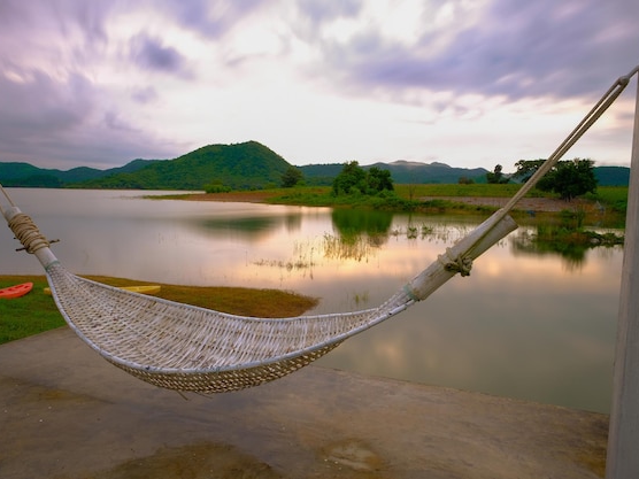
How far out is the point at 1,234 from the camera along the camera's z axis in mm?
15208

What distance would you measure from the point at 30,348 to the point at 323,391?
7.61 feet

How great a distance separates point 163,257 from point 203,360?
9.78 metres

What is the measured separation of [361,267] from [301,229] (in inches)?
300

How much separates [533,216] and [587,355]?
14648 millimetres

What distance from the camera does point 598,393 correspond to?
167 inches

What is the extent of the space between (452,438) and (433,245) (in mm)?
10515

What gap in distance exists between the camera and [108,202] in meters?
39.6

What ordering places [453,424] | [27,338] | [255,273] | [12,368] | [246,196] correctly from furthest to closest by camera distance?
[246,196] > [255,273] > [27,338] > [12,368] > [453,424]

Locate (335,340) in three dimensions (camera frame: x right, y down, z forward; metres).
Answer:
(0.06, 0.41, 1.81)

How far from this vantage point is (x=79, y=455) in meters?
2.04

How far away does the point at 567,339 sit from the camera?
580cm

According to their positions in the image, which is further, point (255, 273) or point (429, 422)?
point (255, 273)

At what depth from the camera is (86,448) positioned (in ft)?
6.86

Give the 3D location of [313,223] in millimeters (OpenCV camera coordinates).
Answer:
(-276, -684, 19047)

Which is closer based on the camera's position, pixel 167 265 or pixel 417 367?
pixel 417 367

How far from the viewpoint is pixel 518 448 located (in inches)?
84.8

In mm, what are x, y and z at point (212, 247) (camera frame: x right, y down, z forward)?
(-3081, 229, 12777)

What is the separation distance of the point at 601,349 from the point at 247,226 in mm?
14301

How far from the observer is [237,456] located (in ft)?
6.72

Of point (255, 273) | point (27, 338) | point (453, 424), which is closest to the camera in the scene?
point (453, 424)

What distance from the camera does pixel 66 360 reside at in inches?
124

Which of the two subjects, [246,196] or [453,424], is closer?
[453,424]
